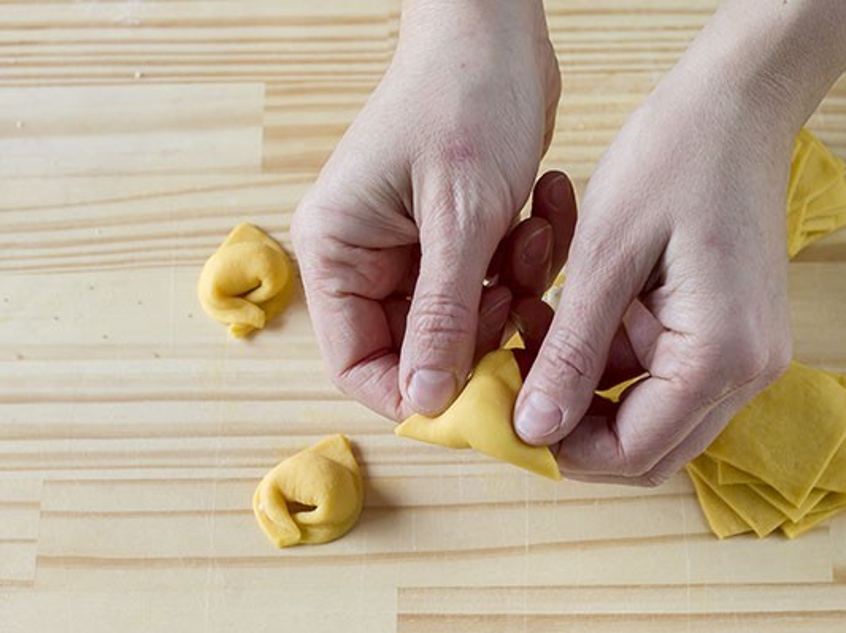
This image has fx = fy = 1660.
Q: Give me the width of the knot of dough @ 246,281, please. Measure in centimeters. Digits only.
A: 3.3
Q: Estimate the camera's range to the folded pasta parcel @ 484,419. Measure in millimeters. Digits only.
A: 491
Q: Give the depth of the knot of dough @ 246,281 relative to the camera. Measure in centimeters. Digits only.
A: 59.0
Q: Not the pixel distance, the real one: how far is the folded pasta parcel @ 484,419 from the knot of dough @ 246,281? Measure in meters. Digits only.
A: 0.138
